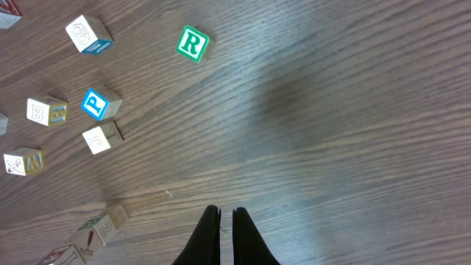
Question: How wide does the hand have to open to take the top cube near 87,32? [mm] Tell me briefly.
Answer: Best guess: 39 millimeters.

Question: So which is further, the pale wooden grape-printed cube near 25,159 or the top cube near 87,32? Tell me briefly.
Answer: The pale wooden grape-printed cube is the farther one.

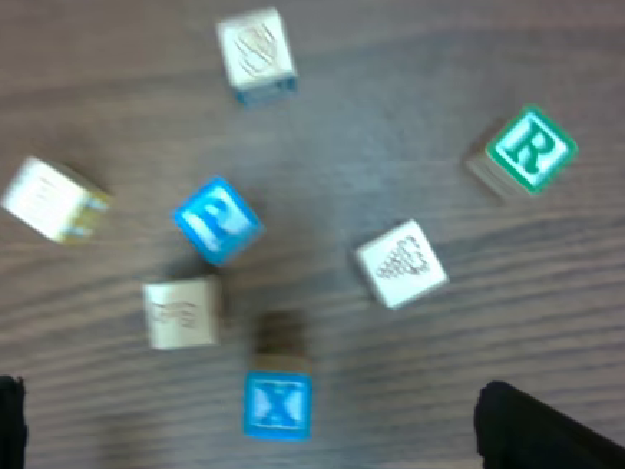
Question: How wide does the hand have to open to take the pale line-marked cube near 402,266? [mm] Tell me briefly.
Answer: Best guess: 30 millimeters.

